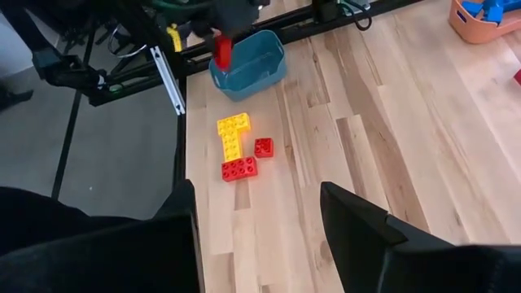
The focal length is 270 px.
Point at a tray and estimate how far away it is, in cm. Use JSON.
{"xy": [247, 59], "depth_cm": 59.6}
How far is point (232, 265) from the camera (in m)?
0.445
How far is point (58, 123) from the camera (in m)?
2.147
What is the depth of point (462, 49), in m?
0.474
